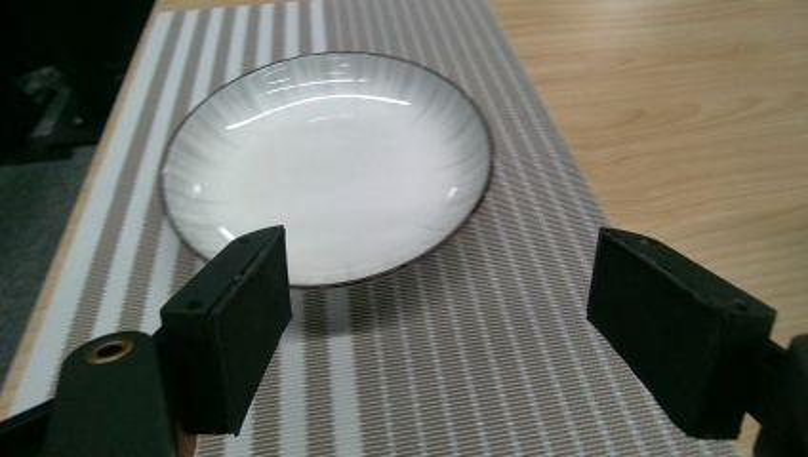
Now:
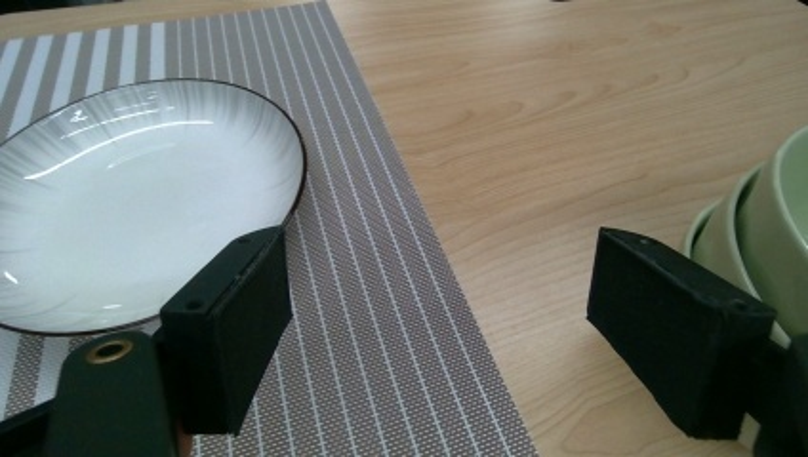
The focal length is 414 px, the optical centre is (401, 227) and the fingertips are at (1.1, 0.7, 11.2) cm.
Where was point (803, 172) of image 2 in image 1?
out of view
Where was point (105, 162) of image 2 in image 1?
[279, 127]
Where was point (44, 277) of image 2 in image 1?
[236, 230]
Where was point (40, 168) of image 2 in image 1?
[227, 125]
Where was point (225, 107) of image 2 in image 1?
[396, 83]
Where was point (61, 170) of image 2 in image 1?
[242, 129]
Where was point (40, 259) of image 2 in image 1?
[230, 213]
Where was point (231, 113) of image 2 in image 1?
[402, 90]
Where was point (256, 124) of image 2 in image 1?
[427, 103]
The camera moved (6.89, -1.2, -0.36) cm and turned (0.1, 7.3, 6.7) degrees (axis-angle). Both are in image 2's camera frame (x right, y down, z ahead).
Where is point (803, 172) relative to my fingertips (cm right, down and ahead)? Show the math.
In image 1: out of view, so can't triangulate
Estimated depth ≈ 16.7 cm
Right of the camera = (x − centre x) × depth / focal length = (803 − 401) × 16.7 / 414 = 16.2 cm
Down from the camera = (y − centre y) × depth / focal length = (172 − 227) × 16.7 / 414 = -2.2 cm
Offset = (right, down, depth) − fingertips = (16.2, -2.2, 16.7) − (1.1, 0.7, 11.2) = (15.1, -2.9, 5.5) cm
Between the fingers? no
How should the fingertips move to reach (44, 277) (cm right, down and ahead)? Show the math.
In image 1: (236, 230)
Lens distortion: small
With the camera's turn undone = (236, 230) rotated by (-0.1, -7.3, -6.7) degrees = (173, 255)
Disparity in x = 173 − 44 = 129 px
Pixels from centre = 173 − 401 = -228 px
Depth = (focal length × move right − pixels from centre × move ahead) / disparity = (414 × 6.89 − (-228) × (-0.36)) / 129 = (2852.46 − 82.08) / 129 = 2770.38 / 129 = 21.5 cm
Right of the camera ≈ -18.8 cm
Down from the camera ≈ 2.6 cm
Offset = (right, down, depth) − fingertips = (-18.8, 2.6, 21.5) − (1.1, 0.7, 11.2) = (-19.9, 1.9, 10.3) cm
Between the fingers? no
